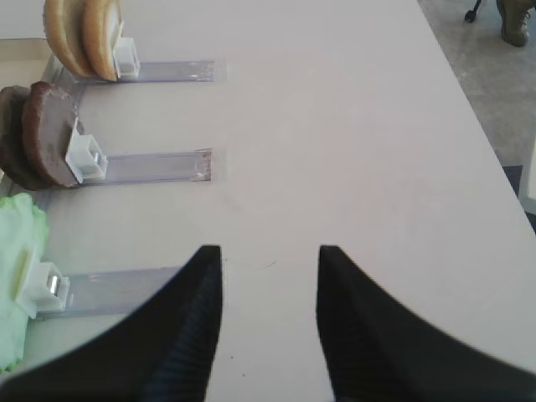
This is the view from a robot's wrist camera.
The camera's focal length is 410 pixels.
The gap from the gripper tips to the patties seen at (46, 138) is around 0.277 metres.
